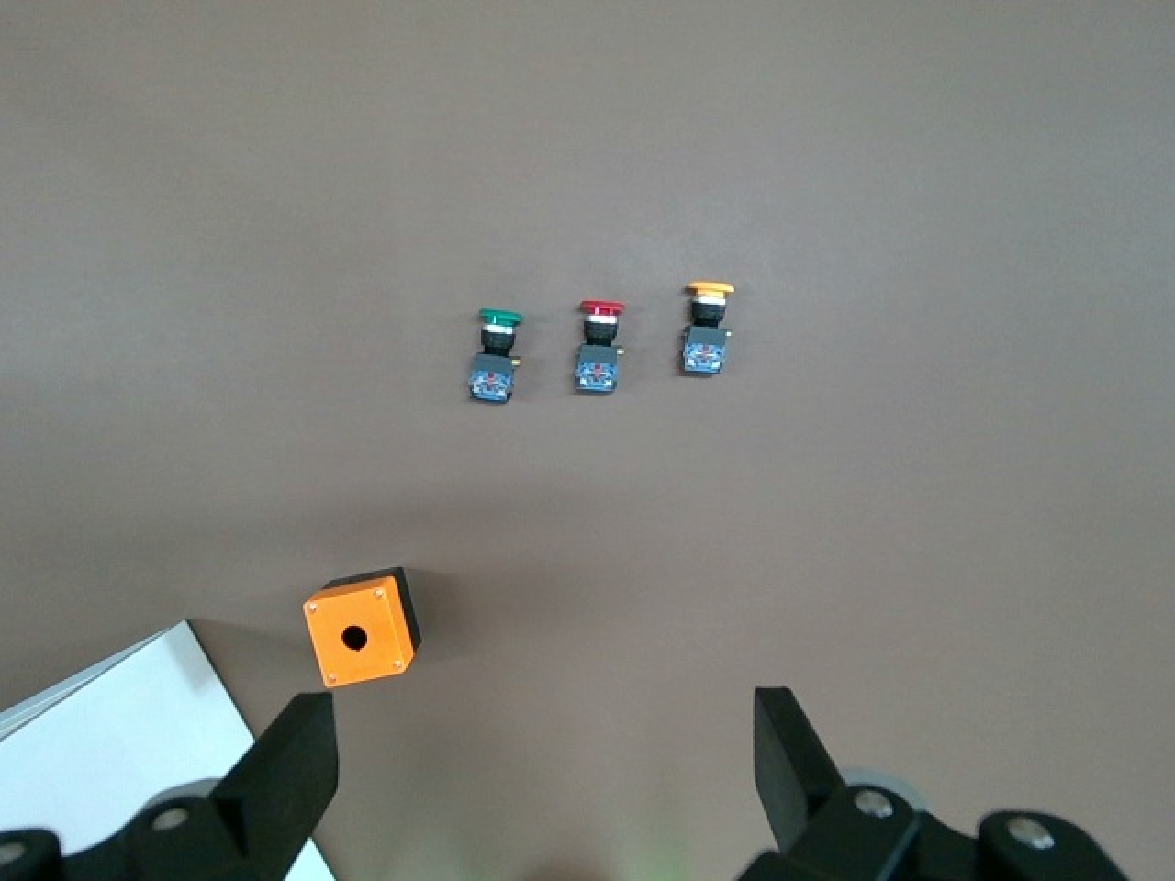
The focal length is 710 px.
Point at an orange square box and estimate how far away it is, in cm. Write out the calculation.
Pixel: (360, 619)
Opposite edges: (350, 576), (375, 678)
Apparent span = sqrt((375 - 350)^2 + (678 - 576)^2) = 105 px
Physical span: about 8.9 cm
Depth = focal length * physical span / apparent span = 710 * 8.9 / 105 = 60.2 cm
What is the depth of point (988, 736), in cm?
67.6
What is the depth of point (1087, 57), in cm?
60.4
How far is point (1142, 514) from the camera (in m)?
0.65
